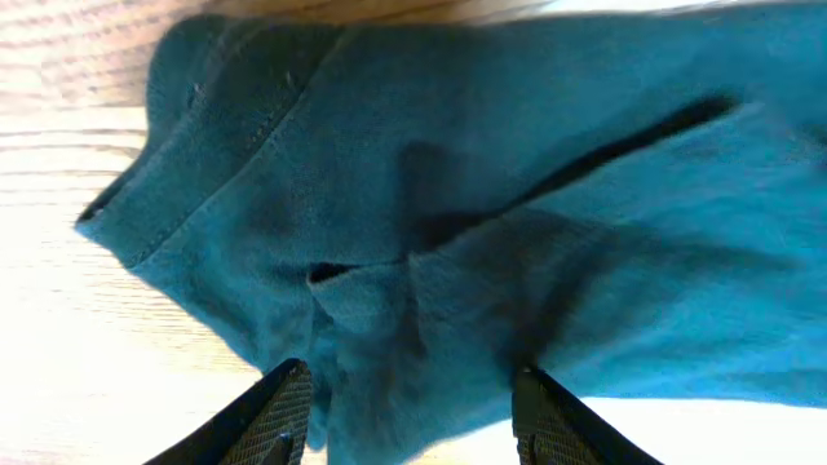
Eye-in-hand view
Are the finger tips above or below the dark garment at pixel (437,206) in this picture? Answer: below
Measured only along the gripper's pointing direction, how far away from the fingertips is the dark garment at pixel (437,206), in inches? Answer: 1.2 inches
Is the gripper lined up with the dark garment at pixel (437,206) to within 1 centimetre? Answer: nope
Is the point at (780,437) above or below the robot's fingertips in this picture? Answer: below
